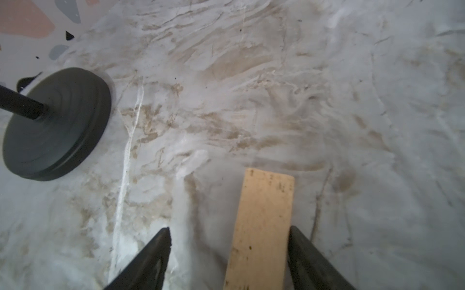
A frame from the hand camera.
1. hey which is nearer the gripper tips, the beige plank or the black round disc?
The beige plank
